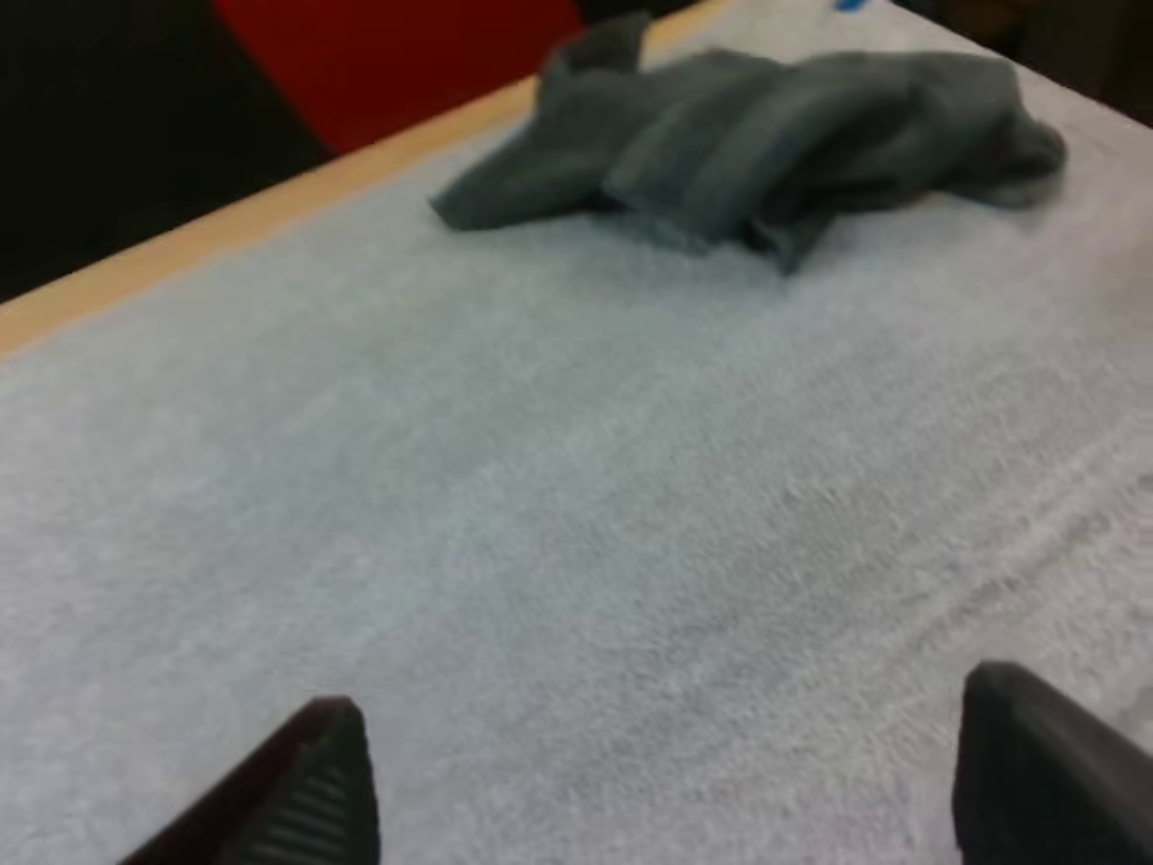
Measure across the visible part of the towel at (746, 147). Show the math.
Real span ≈ 28.8 cm
Opposite edges: (528, 121), (1045, 183)
Apparent span = √((1045 - 528)² + (183 - 121)²) = 521 px
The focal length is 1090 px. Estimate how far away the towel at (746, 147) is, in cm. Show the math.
Distance from the camera = focal length · real span / apparent span = 1090 · 28.8 / 521 = 60.3 cm
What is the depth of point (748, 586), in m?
0.437
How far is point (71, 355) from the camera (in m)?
0.544
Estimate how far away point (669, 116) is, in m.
0.583
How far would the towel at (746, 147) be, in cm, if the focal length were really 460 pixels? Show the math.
Distance from the camera = focal length · real span / apparent span = 460 · 28.8 / 521 = 25.4 cm
